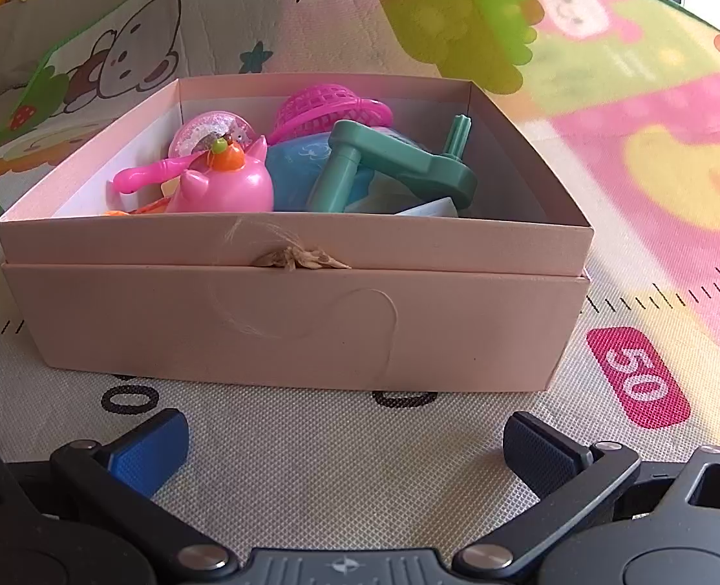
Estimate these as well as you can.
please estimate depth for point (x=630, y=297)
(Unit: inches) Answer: 8.5 inches
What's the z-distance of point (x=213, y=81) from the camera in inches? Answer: 11.0 inches
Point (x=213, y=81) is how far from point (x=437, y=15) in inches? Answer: 10.2 inches
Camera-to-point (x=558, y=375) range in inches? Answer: 6.9 inches
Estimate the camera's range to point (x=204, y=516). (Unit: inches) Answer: 5.0 inches
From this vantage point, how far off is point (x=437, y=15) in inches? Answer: 16.4 inches
